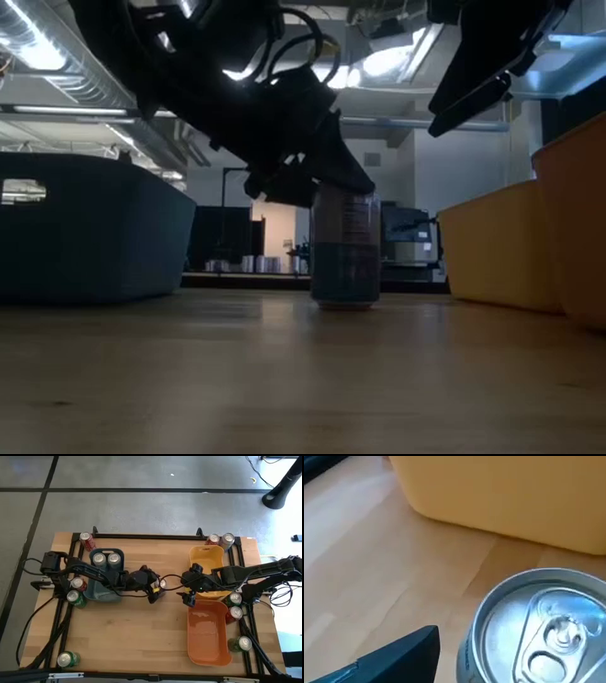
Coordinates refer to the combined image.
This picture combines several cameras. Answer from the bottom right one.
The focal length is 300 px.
Q: Is the spot at (380, 601) farther from the camera than the silver soda can seen at (557, 649)? Yes or no?
A: Yes.
Q: Depth estimate for the spot at (486, 553), please. Tell me briefly.
A: Its depth is about 24.6cm.
Q: From where this photo was taken, how far away is the spot at (327, 650)? Tell me briefly.
A: Depth: 20.5cm.
Q: Where along the depth axis is the spot at (351, 596), counting from the camera? Tell me briefly.
A: 23.2cm or so.
Q: Give an estimate of the distance between the spot at (546, 625) and the spot at (604, 595). Tell me briefly.
A: Approximately 2.4cm.
Q: Tell me whether the spot at (423, 540) is closer to the camera than the spot at (546, 625). Yes or no?
A: No.
Q: In this picture, how far from the camera is the spot at (604, 595)? Tell me briefly.
A: It's about 9.4cm away.
